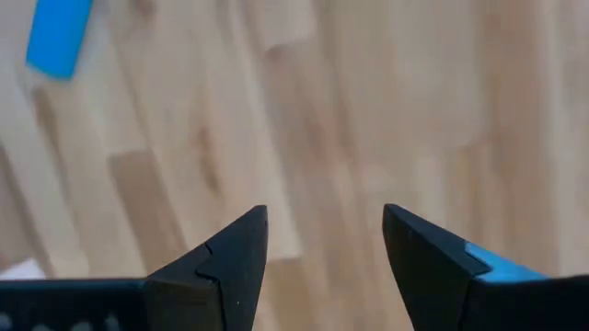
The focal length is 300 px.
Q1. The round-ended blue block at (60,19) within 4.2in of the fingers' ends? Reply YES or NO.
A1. NO

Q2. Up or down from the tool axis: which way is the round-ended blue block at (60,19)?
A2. up

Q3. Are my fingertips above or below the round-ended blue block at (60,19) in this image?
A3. below

